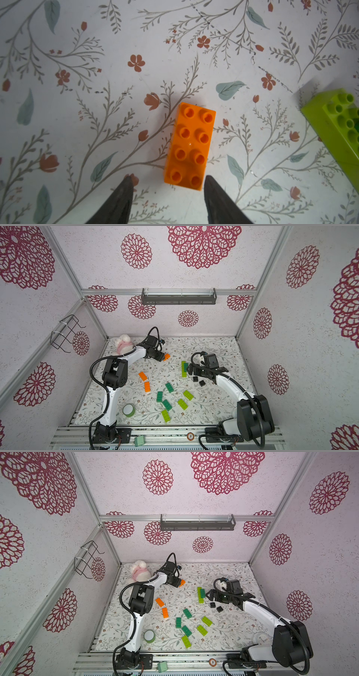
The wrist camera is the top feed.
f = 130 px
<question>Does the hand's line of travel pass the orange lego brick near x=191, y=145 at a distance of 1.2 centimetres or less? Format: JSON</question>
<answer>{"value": false}</answer>
